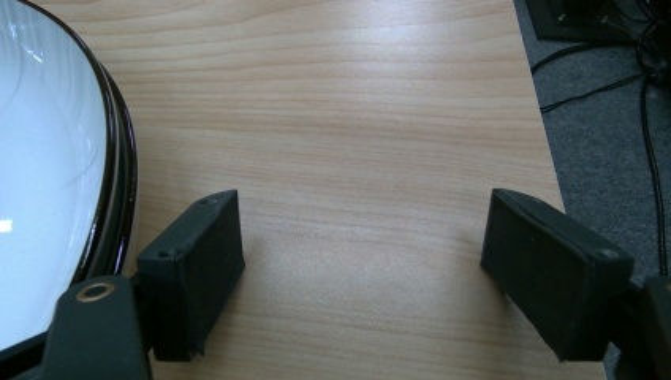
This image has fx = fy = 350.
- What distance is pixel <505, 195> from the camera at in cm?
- The camera sees pixel <505, 195> at a depth of 8.5 cm.
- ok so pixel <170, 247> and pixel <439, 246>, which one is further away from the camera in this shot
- Out of pixel <170, 247> and pixel <439, 246>, the one further from the camera is pixel <439, 246>.
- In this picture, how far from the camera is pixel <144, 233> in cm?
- The range from the camera to pixel <144, 233> is 10.9 cm.
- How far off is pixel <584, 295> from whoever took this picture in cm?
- Pixel <584, 295> lies at roughly 6.2 cm from the camera.
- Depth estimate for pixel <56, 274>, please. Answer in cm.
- From where the picture was taken, pixel <56, 274> is about 9.8 cm away.
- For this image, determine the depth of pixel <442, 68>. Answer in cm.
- Measured from the camera, pixel <442, 68> is 14.4 cm away.
